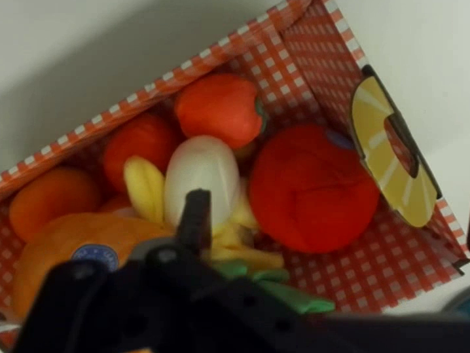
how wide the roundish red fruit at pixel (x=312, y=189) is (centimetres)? 7.9 centimetres
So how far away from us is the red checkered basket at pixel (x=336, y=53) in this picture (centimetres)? 24.9 centimetres
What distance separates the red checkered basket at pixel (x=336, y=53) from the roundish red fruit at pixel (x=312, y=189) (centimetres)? 8.0 centimetres
